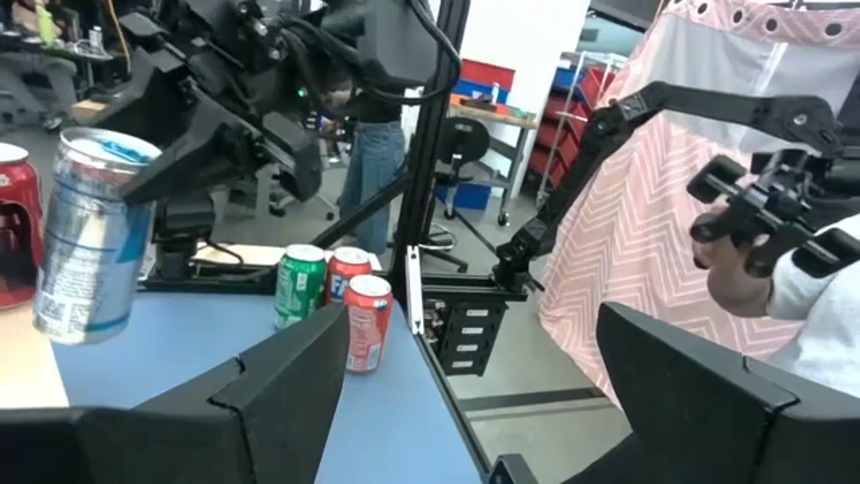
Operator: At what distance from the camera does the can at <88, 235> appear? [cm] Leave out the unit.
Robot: 26.9
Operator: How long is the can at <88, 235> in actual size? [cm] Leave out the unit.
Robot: 14.3
